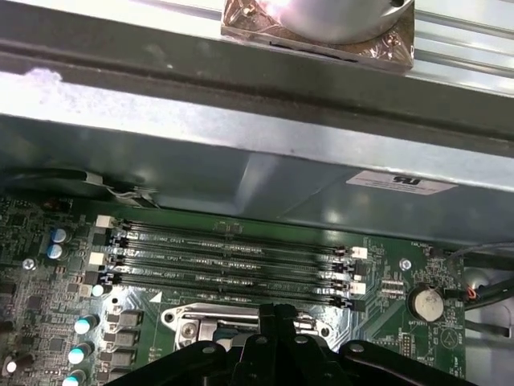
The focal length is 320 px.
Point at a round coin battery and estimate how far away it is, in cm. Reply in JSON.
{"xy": [423, 302], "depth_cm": 20.1}
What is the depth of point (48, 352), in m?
0.173
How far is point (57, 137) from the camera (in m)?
0.105
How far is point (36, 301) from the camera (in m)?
0.177
